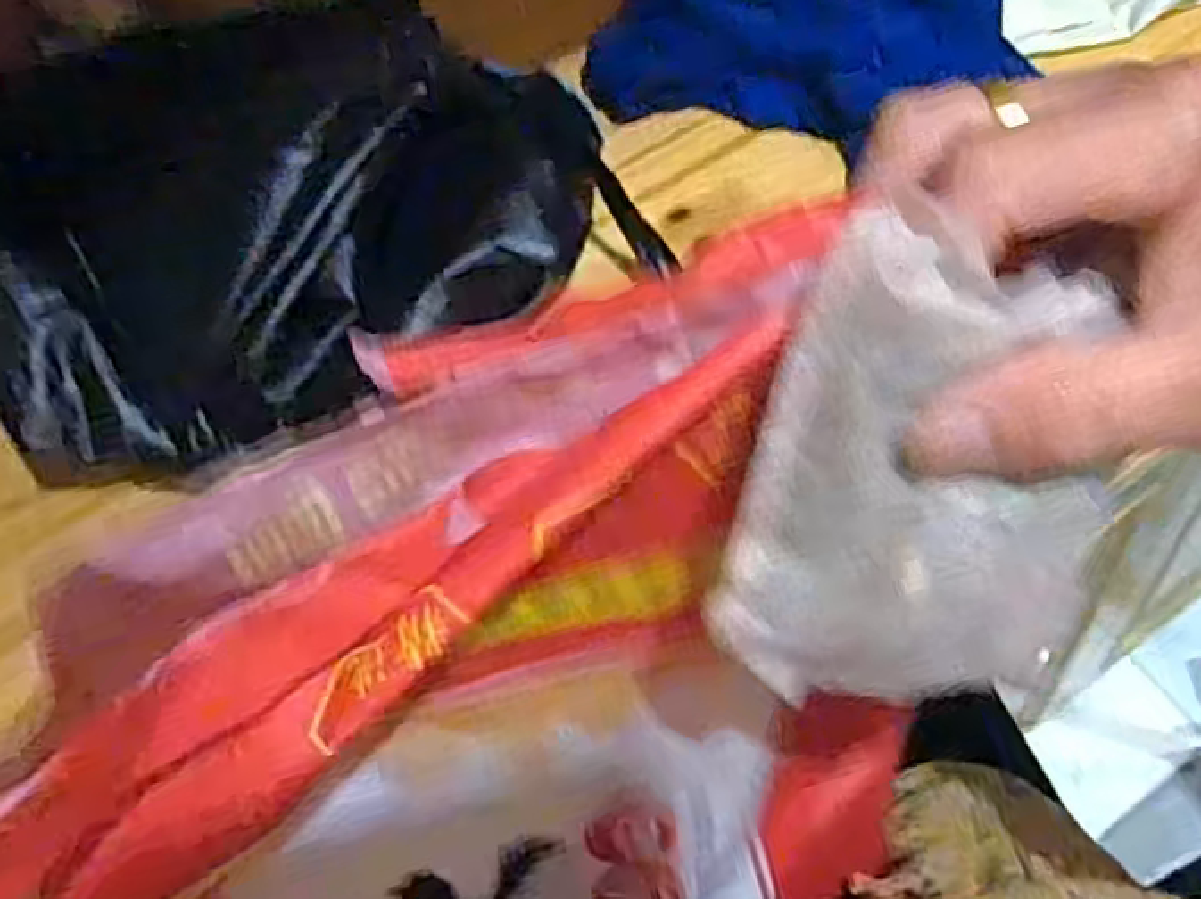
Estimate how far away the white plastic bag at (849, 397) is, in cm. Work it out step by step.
Opposite edges: (932, 230), (795, 705)
True size ≈ 9.7 cm
Size in the image = sqrt((932 - 795)^2 + (705 - 230)^2) = 494 px
Focal length ≈ 1110 px
Distance = focal length * true size / size in the image = 1110 * 9.7 / 494 = 21.8 cm
